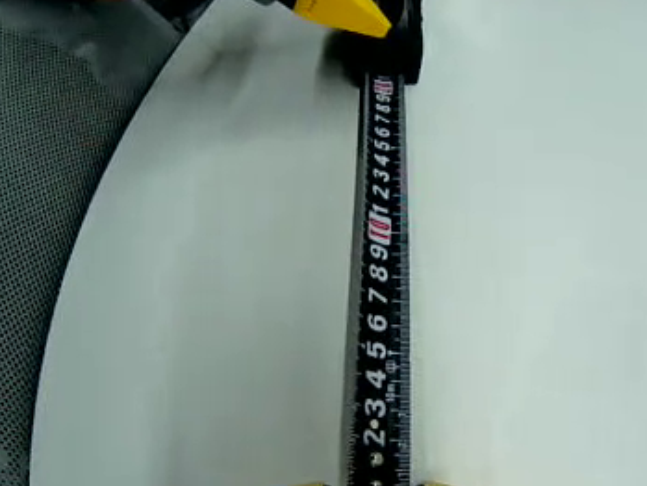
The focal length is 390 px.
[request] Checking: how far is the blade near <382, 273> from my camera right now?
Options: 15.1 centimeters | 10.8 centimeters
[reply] 15.1 centimeters
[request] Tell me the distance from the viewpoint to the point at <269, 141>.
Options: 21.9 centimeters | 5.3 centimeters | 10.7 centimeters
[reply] 21.9 centimeters
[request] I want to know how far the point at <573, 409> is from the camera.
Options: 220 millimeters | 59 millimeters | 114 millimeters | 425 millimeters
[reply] 114 millimeters
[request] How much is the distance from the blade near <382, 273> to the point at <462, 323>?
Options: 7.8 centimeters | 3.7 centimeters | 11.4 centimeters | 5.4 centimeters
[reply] 3.7 centimeters
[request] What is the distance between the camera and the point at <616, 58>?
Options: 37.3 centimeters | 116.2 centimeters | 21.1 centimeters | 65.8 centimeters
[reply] 21.1 centimeters
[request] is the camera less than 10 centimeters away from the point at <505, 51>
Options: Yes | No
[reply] No
